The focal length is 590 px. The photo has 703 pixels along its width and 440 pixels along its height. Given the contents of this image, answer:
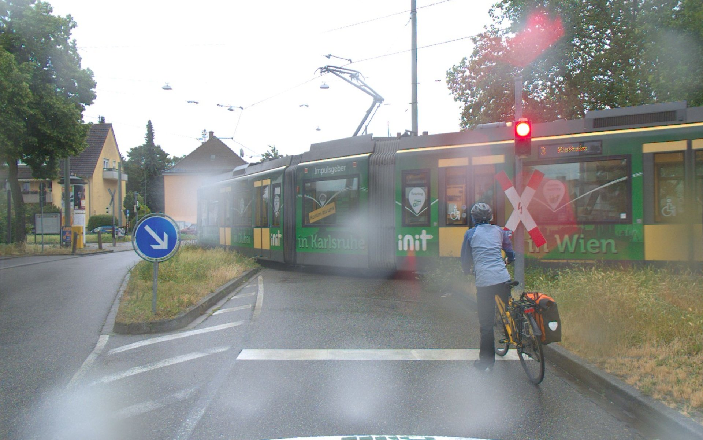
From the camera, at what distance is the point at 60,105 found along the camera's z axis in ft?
88.7

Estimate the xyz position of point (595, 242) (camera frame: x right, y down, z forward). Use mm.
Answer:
(4687, 493, 11616)

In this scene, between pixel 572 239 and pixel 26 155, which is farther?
pixel 26 155

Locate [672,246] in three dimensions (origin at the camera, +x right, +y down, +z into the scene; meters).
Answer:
(5.81, 0.52, 10.91)

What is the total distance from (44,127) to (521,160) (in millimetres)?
23379

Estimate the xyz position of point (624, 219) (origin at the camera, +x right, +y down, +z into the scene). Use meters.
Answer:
(5.10, 0.05, 11.31)

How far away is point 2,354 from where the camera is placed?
23.4 ft

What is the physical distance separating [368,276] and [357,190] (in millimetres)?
2088

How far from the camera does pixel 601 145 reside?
11556 millimetres

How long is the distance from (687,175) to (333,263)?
838cm

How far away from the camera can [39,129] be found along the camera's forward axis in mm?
27078

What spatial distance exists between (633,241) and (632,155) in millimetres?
1566

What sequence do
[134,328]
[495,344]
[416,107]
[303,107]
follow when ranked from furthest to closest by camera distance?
1. [416,107]
2. [303,107]
3. [134,328]
4. [495,344]

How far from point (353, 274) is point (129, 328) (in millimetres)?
8262

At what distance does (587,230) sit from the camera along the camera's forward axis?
11.7 metres

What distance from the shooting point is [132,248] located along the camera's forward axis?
852cm

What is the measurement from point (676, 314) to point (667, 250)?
4.95 m

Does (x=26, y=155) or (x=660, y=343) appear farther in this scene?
(x=26, y=155)

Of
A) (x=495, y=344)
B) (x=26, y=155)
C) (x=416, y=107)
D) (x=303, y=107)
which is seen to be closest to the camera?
(x=495, y=344)

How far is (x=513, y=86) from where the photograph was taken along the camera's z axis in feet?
101

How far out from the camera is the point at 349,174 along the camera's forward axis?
14.9m

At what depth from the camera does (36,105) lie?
91.5 ft

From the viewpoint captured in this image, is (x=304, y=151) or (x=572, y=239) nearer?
(x=572, y=239)
